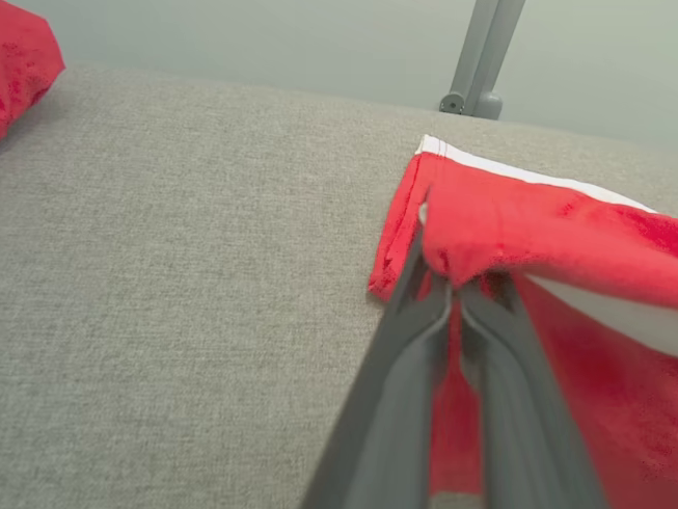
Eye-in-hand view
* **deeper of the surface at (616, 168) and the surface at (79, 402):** surface at (616, 168)
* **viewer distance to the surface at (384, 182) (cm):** 30
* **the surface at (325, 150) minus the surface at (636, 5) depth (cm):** -31
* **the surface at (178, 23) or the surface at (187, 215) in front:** surface at (187, 215)
